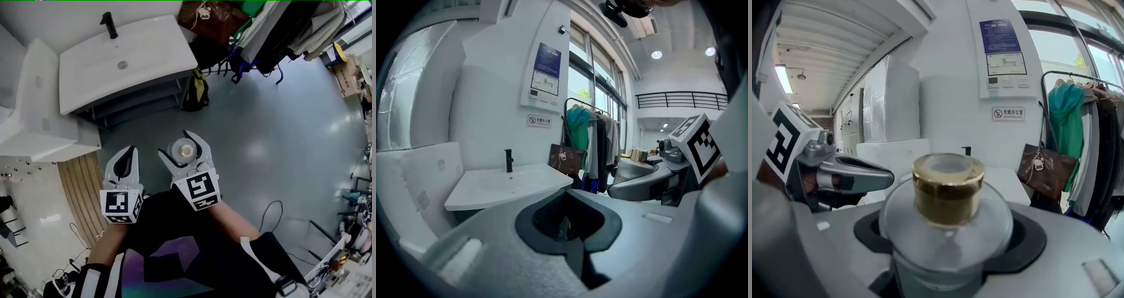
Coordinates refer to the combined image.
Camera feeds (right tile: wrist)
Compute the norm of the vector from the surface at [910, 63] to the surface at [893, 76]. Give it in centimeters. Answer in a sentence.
Between the surface at [910, 63] and the surface at [893, 76], the distance is 61.7cm.
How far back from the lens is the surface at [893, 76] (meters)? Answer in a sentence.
Along the camera's viewing axis, the surface at [893, 76] is 0.644m out.
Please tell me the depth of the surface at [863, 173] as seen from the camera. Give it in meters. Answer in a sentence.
Measured from the camera, the surface at [863, 173] is 0.114m away.
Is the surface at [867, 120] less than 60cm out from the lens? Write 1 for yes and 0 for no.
0
